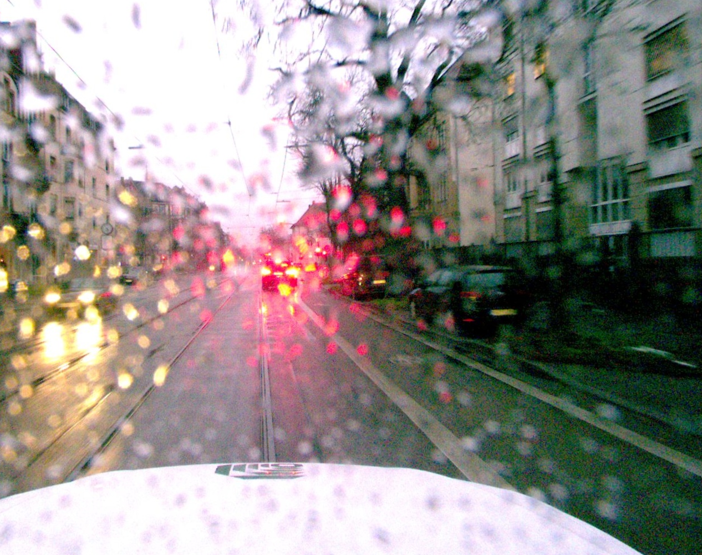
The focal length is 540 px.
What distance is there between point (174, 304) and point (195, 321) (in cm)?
639

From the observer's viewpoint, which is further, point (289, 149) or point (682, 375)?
point (289, 149)

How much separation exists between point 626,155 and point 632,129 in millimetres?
1232

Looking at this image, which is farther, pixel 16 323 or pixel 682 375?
pixel 16 323

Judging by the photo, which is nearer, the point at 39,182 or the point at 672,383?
the point at 672,383

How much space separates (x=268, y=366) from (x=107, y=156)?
190ft

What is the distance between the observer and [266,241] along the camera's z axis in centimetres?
7221

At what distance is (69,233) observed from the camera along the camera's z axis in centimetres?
4295

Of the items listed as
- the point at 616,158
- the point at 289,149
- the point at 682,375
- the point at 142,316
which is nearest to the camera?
the point at 682,375

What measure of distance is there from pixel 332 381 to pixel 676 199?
2087 cm

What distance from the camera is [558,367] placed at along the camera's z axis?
828cm

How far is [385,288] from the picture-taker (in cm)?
2284

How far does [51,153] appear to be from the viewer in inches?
1588

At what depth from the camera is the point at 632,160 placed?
2362cm

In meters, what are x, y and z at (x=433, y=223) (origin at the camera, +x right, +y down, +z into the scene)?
(6.38, -4.57, 47.46)

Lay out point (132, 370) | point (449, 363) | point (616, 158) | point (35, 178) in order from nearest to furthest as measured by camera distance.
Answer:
point (132, 370) → point (449, 363) → point (616, 158) → point (35, 178)

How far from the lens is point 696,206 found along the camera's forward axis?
2074 centimetres

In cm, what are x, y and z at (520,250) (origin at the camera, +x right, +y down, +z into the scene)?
(560, -96, 2021)

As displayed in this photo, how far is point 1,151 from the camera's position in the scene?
108 ft

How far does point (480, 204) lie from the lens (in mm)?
43358

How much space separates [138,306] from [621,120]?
20.6m

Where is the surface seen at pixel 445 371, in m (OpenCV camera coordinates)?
(1.25, 1.32, 8.18)

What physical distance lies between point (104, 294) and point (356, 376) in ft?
38.6
